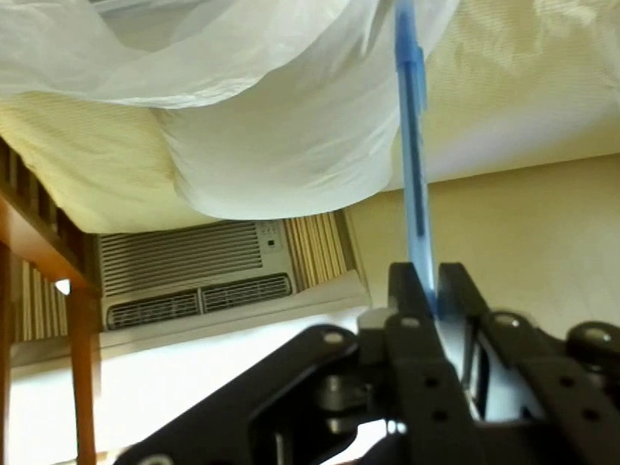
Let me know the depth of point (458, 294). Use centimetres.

14.4 centimeters

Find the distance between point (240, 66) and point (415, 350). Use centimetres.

29.0 centimeters

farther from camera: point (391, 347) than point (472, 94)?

Nope

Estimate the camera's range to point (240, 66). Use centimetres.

36.2 centimeters

